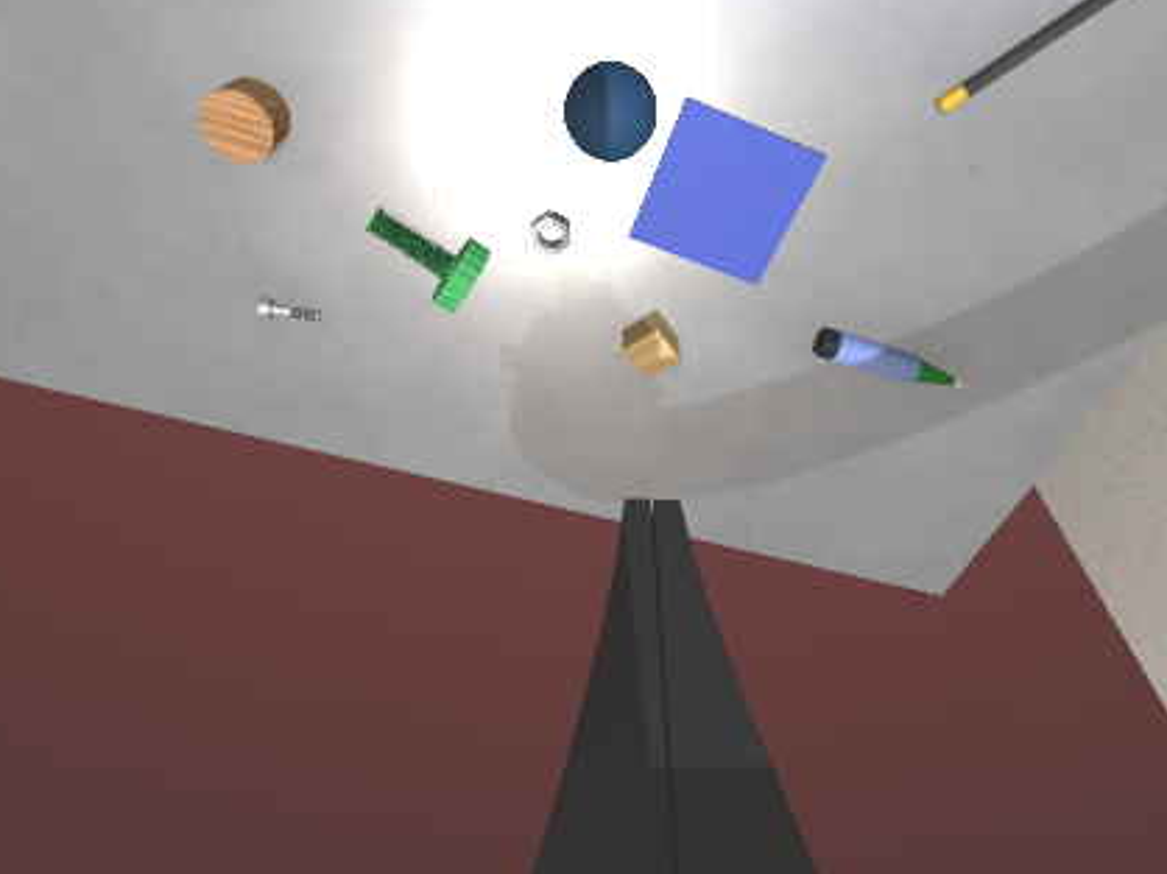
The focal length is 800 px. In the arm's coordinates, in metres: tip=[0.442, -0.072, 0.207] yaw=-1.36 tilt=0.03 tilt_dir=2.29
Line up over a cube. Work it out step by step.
Cube: at (651, 344)
Spot straight below the gripper: (643, 121)
Gap right in the picture ≈ 0.010 m
Gap up in the picture ≈ -0.122 m
Picture right, in the arm's axes = (cos(yaw), sin(yaw)) = (cos(-1.36), sin(-1.36)) = (0.209, -0.978)
Picture up, in the arm's axes = (-sin(yaw), cos(yaw)) = (0.978, 0.209)
Move = gap right × picture right + gap up × picture up = 0.010 × (0.209, -0.978) + (-0.122) × (0.978, 0.209) = (-0.117, -0.035) m
Goal = tip + move = (0.442, -0.072) + (-0.117, -0.035) = (0.325, -0.107) m
Distance to move = √((-0.117)² + (-0.035)²) = 0.122 m
Lined up before the move (within 0.02 m)? 0.122 ≥ 0.02, so no
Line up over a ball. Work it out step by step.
Ball: at (610, 110)
Spot straight below the gripper: (643, 121)
Gap right in the picture ≈ -0.015 m
Gap up in the picture ≈ 0.005 m
Picture right, in the arm's axes = (cos(yaw), sin(yaw)) = (cos(-1.36), sin(-1.36)) = (0.209, -0.978)
Picture up, in the arm's axes = (-sin(yaw), cos(yaw)) = (0.978, 0.209)
Move = gap right × picture right + gap up × picture up = -0.015 × (0.209, -0.978) + 0.005 × (0.978, 0.209) = (0.002, 0.016) m
Goal = tip + move = (0.442, -0.072) + (0.002, 0.016) = (0.444, -0.056) m
Distance to move = √(0.002² + 0.016²) = 0.016 m
Lined up before the move (within 0.02 m)? 0.016 < 0.02, so yes
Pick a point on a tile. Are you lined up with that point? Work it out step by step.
Tile: at (724, 191)
Spot straight below the gripper: (643, 121)
Gap right in the picture ≈ 0.043 m
Gap up in the picture ≈ -0.043 m
Picture right, in the arm's axes = (cos(yaw), sin(yaw)) = (cos(-1.36), sin(-1.36)) = (0.209, -0.978)
Picture up, in the arm's axes = (-sin(yaw), cos(yaw)) = (0.978, 0.209)
Move = gap right × picture right + gap up × picture up = 0.043 × (0.209, -0.978) + (-0.043) × (0.978, 0.209) = (-0.033, -0.051) m
Goal = tip + move = (0.442, -0.072) + (-0.033, -0.051) = (0.409, -0.123) m
Distance to move = √((-0.033)² + (-0.051)²) = 0.061 m
Lined up (within 0.02 m)? 0.061 ≥ 0.02, so no
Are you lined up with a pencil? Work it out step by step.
Pencil: at (1076, 15)
Spot straight below the gripper: (643, 121)
Gap right in the picture ≈ 0.187 m
Gap up in the picture ≈ 0.044 m
Picture right, in the arm's axes = (cos(yaw), sin(yaw)) = (cos(-1.36), sin(-1.36)) = (0.209, -0.978)
Picture up, in the arm's axes = (-sin(yaw), cos(yaw)) = (0.978, 0.209)
Move = gap right × picture right + gap up × picture up = 0.187 × (0.209, -0.978) + 0.044 × (0.978, 0.209) = (0.082, -0.174) m
Goal = tip + move = (0.442, -0.072) + (0.082, -0.174) = (0.524, -0.246) m
Distance to move = √(0.082² + (-0.174)²) = 0.192 m
Lined up (within 0.02 m)? 0.192 ≥ 0.02, so no
